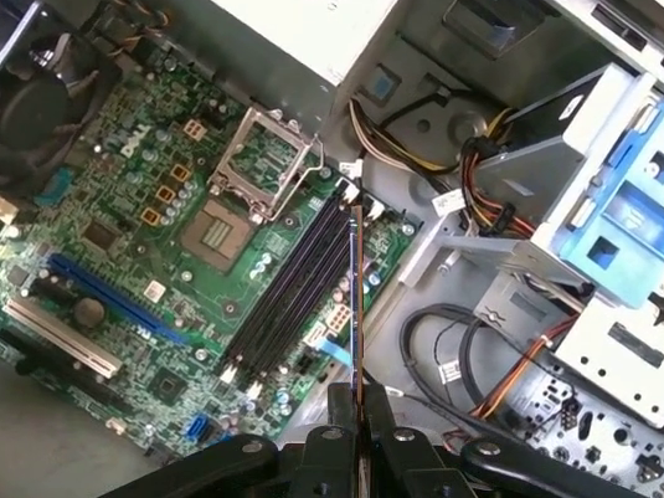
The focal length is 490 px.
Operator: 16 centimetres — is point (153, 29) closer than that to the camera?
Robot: no
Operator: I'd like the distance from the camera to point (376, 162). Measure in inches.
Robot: 14.2 inches
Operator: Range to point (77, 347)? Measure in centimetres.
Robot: 32.8 centimetres
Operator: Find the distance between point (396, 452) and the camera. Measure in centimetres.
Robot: 10.8 centimetres
